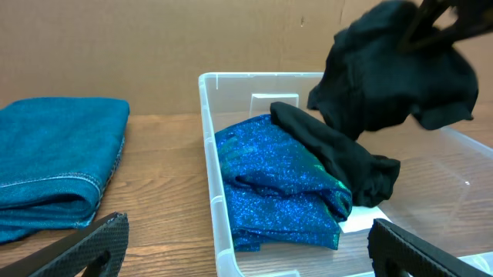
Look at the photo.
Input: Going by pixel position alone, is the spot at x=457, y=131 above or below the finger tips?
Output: above
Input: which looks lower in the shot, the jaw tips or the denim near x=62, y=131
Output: the jaw tips
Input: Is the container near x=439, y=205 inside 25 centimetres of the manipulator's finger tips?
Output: no
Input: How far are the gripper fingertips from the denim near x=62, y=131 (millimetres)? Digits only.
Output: 412
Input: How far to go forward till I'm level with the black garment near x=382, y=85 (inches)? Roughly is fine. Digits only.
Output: 8
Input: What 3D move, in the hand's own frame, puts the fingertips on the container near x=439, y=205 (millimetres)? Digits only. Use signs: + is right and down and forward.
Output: (253, 150, 185)
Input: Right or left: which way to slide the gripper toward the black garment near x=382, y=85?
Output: right
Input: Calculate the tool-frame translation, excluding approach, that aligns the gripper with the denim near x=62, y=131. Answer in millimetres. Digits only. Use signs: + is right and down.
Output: (-289, 88)
